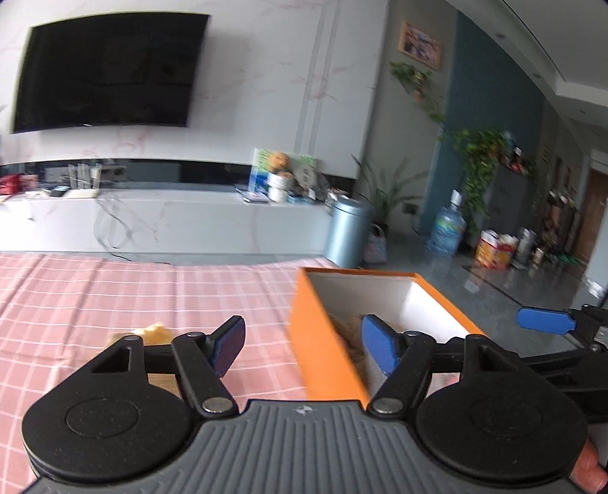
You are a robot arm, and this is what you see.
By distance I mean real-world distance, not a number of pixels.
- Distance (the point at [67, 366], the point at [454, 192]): 269.4 cm
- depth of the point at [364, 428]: 5.4 cm
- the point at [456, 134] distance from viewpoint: 211.6 cm
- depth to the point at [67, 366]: 25.7 cm
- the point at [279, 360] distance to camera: 38.3 cm
